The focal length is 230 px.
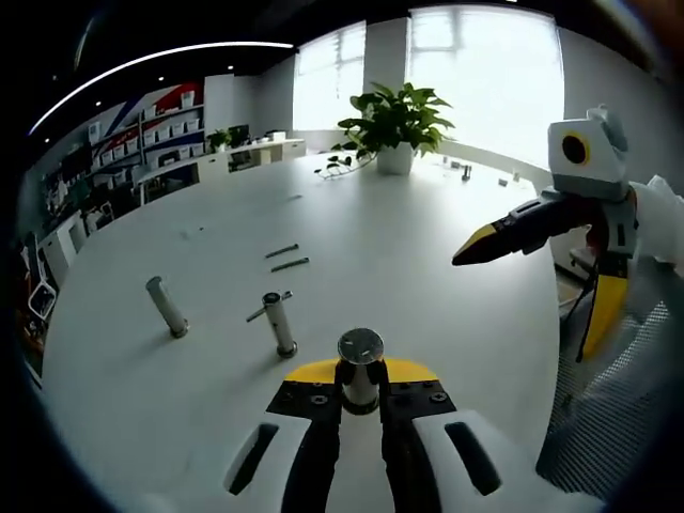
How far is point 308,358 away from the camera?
0.581 ft

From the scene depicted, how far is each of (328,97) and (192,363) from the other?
12.802 ft

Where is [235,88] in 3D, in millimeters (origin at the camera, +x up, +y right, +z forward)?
(4096, -2855, 3610)

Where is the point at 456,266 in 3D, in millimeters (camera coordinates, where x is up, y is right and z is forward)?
(-8, 141, 297)

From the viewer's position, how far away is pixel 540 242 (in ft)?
0.500

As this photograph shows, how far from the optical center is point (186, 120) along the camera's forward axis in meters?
3.192

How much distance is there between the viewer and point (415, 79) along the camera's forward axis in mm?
1959

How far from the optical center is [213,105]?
344.1cm

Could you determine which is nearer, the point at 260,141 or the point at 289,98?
the point at 260,141

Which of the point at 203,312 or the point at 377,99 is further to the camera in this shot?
the point at 377,99

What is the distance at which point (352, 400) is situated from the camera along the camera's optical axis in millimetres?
109

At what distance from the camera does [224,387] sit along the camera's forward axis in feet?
0.465

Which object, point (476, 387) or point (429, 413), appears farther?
point (476, 387)

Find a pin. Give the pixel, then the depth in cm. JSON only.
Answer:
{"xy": [360, 351], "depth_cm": 9.2}

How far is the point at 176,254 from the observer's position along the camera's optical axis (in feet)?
0.987

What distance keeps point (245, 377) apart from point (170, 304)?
104 mm

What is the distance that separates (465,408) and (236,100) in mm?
6088

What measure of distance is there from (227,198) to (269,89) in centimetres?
504.6
